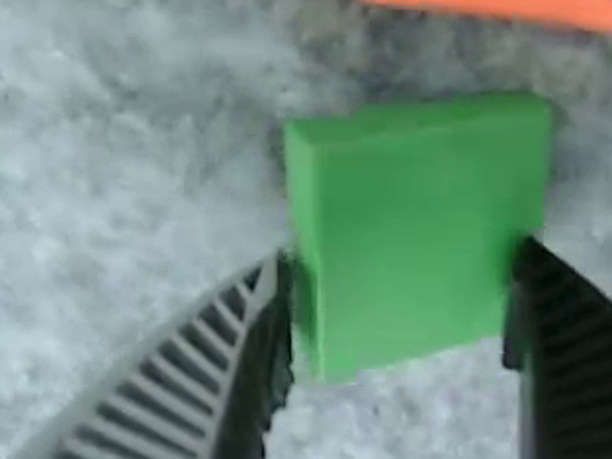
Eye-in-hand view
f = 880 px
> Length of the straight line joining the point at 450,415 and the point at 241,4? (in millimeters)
roughly 74 mm
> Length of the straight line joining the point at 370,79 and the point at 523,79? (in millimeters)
roughly 21 mm
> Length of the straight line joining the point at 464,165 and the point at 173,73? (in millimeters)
roughly 42 mm
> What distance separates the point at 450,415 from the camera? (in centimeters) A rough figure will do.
15 cm or so.
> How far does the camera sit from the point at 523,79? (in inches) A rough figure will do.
Approximately 5 in.
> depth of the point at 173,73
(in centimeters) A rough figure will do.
It's about 12 cm away.
